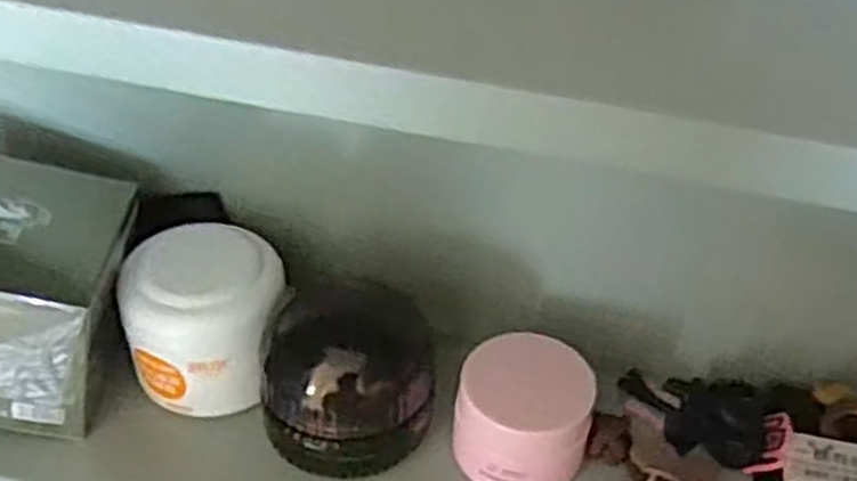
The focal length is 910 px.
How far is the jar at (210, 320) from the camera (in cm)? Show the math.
Edge pixels: (200, 222), (200, 418)
Physical span ≈ 7.4 cm
Span in pixels = 418 − 222 = 196 px
Distance from the camera = focal length × physical span / span in pixels = 910 × 7.4 / 196 = 34.4 cm
